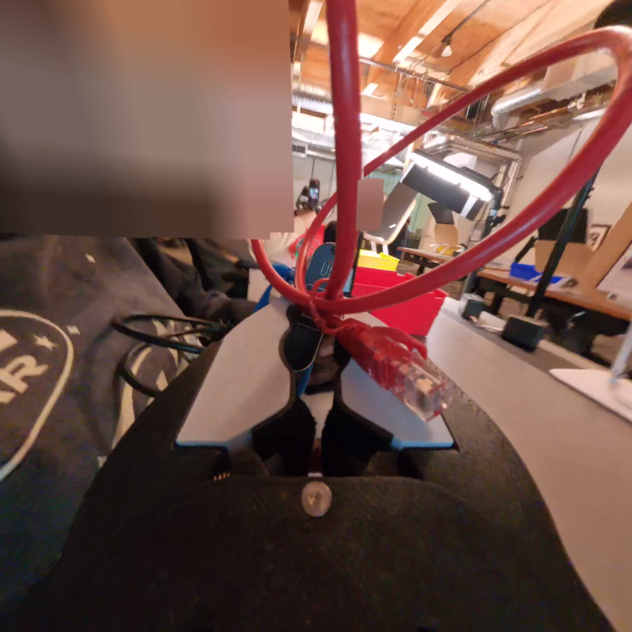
Question: Distance between point [173, 423] and point [415, 44] please
1. 4794 mm
2. 9875 mm
Answer: 1

Question: Need depth of point [581, 16] from the camera.
1. 2567 mm
2. 3718 mm
Answer: 1

Question: depth of the switch at [304, 345]
1. 153 mm
2. 218 mm
Answer: 1

Question: Depth ordering question: point [307, 402] in front of point [173, 423] relative to the camera?
1. No
2. Yes
Answer: 1

Question: Estimate depth: point [93, 365].
1. 172 mm
2. 338 mm
3. 87 mm
Answer: 1

Question: please estimate depth for point [415, 44]
1. 3251 mm
2. 5726 mm
3. 1846 mm
4. 1048 mm
Answer: 1

Question: Depth comparison between point [402, 143] and point [601, 316]: which is farther?
1. point [601, 316]
2. point [402, 143]
Answer: 1

